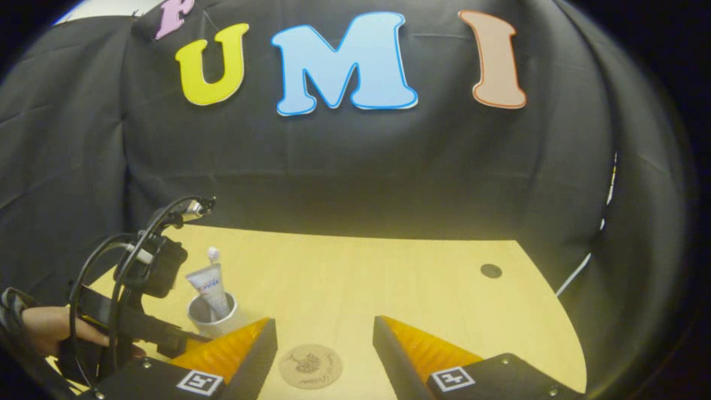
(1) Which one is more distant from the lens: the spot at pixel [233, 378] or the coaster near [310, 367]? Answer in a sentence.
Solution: The coaster near [310, 367] lies farther out.
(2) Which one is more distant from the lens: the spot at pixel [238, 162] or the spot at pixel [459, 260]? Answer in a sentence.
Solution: The spot at pixel [238, 162] lies farther out.
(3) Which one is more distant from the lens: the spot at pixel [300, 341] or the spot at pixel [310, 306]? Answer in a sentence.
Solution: The spot at pixel [310, 306] lies farther out.
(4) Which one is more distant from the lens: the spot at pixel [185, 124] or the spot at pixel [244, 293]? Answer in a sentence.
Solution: The spot at pixel [185, 124] lies farther out.
